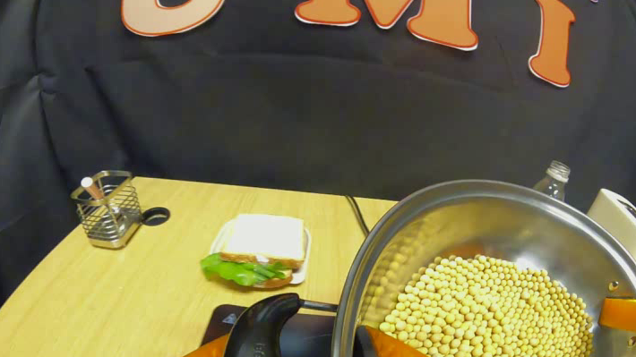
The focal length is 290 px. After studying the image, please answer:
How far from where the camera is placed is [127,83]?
19.20 inches

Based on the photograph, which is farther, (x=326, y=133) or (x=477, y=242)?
(x=326, y=133)

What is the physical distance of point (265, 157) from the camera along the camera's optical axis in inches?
22.00

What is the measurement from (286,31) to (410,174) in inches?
15.02

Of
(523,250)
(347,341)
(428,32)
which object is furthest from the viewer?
(428,32)

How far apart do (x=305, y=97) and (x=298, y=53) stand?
93 mm

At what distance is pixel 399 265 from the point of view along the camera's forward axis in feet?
0.593

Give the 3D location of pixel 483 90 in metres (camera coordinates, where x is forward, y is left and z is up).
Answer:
(0.462, -0.319, 0.197)

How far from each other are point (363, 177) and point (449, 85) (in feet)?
0.873

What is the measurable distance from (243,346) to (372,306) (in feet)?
0.307

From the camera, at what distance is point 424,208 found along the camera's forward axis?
0.181m

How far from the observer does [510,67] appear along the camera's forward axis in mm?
430

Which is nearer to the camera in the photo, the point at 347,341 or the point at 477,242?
the point at 347,341

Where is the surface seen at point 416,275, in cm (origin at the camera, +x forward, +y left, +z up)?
(19.0, -7.4, -7.9)

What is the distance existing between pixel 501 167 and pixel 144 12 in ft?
2.691

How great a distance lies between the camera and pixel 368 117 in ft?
1.669

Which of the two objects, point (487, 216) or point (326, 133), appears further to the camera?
point (326, 133)

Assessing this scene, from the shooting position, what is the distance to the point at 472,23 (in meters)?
0.400

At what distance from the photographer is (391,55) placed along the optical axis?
449mm

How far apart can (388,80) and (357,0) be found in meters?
0.175

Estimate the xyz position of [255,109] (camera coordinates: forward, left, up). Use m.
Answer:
(0.515, 0.114, 0.149)

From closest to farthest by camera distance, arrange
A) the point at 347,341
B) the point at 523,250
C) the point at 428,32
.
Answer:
1. the point at 347,341
2. the point at 523,250
3. the point at 428,32

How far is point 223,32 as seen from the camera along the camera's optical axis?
0.442m
